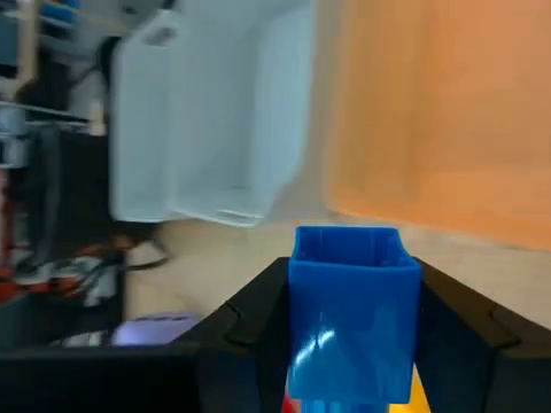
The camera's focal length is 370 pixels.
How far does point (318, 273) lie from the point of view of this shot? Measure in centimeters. 8.6 cm
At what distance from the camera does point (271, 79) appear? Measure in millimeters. 353 mm
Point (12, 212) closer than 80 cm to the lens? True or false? false
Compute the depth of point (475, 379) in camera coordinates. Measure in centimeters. 6.1 cm
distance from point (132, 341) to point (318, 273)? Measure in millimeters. 368 mm
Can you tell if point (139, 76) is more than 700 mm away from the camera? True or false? false
